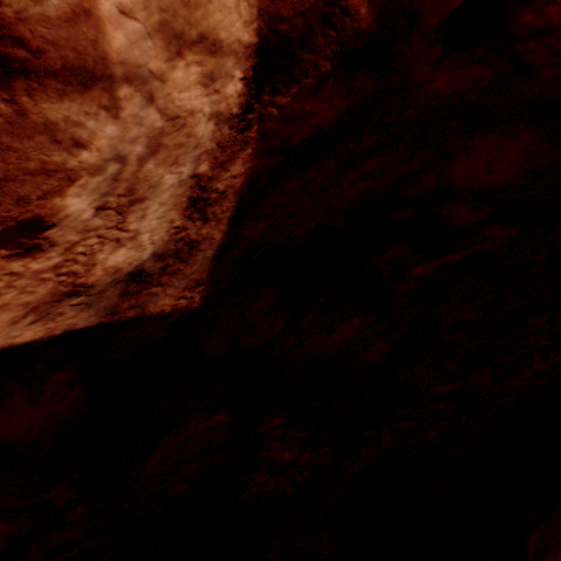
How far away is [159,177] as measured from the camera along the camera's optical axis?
2.23 metres

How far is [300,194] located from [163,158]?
3.40ft

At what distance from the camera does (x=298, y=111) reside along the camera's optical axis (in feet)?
8.00

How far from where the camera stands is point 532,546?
14.1 ft

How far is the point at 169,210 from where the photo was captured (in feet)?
8.28

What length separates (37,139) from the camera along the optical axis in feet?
5.67

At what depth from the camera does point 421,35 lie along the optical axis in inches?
89.8

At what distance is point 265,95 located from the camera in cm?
231

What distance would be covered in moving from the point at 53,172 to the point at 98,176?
0.18 metres

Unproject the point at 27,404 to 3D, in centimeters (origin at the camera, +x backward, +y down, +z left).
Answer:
(-319, 67, 143)

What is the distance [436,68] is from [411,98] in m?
0.20

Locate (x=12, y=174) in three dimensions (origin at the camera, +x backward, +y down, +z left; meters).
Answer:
(-1.79, -0.37, 0.91)

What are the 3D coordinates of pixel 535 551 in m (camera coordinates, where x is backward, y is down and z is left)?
(-4.20, 1.95, -1.89)

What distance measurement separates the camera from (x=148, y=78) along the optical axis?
1.75 m

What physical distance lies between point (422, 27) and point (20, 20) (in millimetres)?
1655

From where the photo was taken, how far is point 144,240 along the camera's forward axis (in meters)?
2.61
